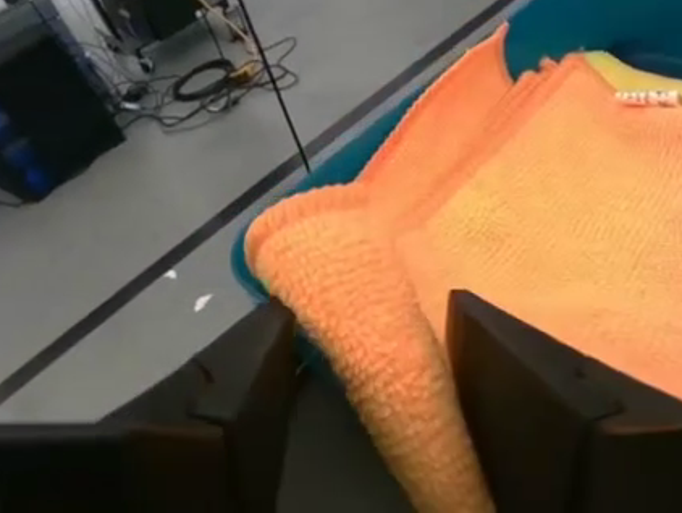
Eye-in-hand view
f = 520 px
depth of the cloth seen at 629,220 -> Approximately 173 millimeters.
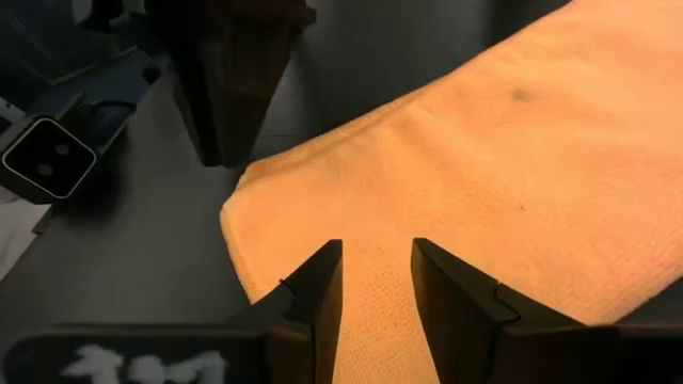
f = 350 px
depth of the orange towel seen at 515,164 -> Approximately 167 millimeters.
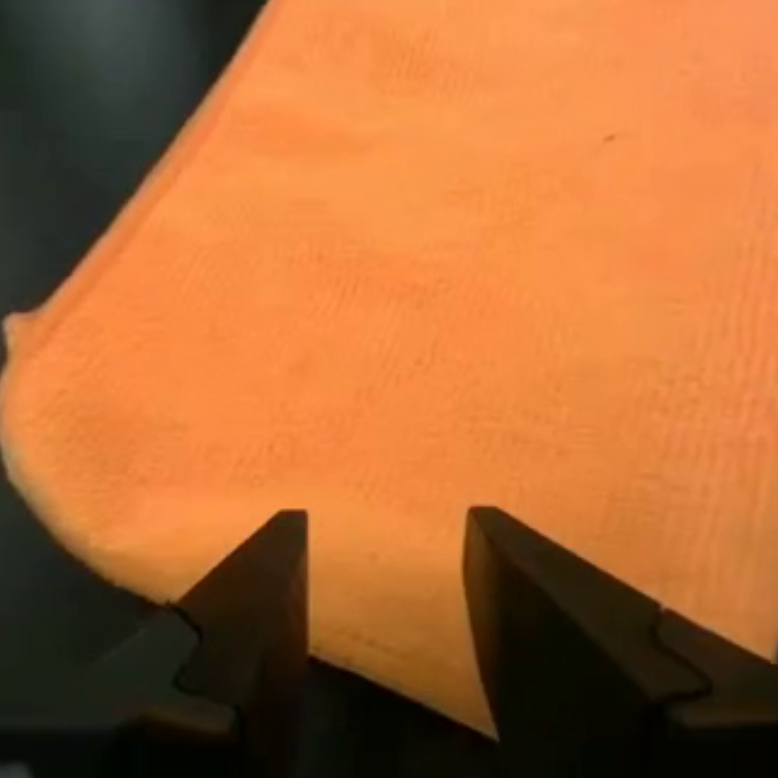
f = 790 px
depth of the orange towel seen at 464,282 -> Approximately 151 millimeters.
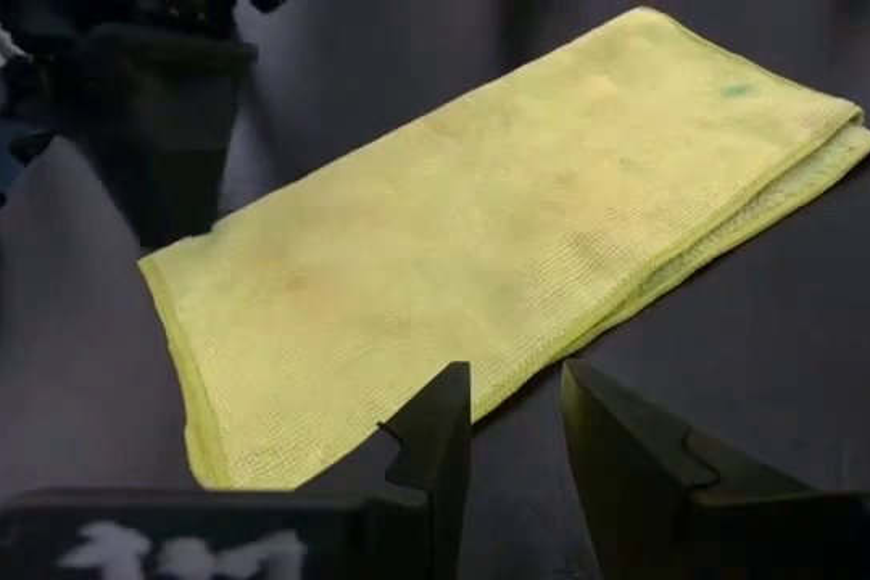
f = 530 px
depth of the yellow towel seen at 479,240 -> Approximately 223 millimeters.
